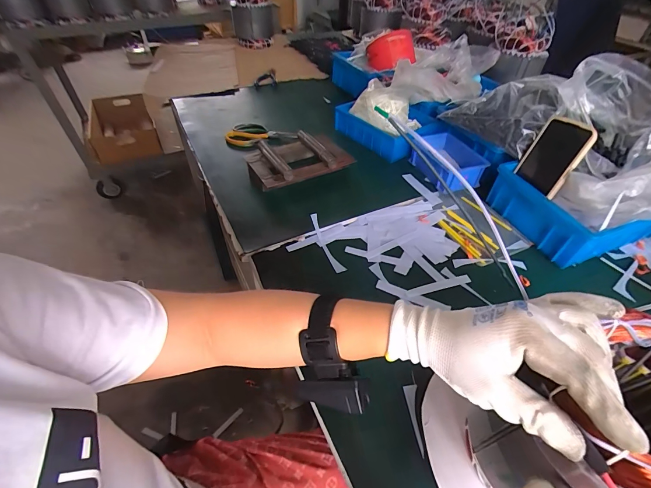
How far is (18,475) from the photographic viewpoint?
17.1cm

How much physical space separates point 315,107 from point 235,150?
31.1 centimetres

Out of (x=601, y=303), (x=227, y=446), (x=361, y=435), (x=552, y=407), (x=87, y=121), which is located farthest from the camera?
(x=87, y=121)

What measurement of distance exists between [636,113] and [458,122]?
30.0cm

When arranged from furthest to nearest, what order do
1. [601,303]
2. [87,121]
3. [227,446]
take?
1. [87,121]
2. [227,446]
3. [601,303]

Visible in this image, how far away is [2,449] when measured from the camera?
170 mm

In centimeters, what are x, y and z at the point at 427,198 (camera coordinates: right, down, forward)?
(19.9, -8.8, 64.0)

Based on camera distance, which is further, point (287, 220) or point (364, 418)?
point (287, 220)

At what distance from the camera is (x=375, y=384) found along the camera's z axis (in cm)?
41.9

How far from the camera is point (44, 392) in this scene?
204 millimetres

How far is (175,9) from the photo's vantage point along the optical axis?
1618 mm

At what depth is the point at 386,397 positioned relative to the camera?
40.8cm

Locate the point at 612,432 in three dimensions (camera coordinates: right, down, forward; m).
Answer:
(0.161, 0.106, 0.184)

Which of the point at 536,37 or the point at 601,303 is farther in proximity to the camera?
the point at 536,37

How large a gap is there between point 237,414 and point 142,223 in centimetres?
122.8

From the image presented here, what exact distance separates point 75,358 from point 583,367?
13.18 inches

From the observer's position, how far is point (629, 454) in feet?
0.62

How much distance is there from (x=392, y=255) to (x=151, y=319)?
0.37 metres

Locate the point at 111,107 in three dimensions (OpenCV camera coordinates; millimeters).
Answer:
(-1316, -838, 2026)

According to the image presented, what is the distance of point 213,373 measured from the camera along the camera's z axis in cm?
115.0

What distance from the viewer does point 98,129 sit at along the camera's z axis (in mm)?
1975

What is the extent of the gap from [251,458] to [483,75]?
41.23 inches

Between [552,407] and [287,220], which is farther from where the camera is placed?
[287,220]
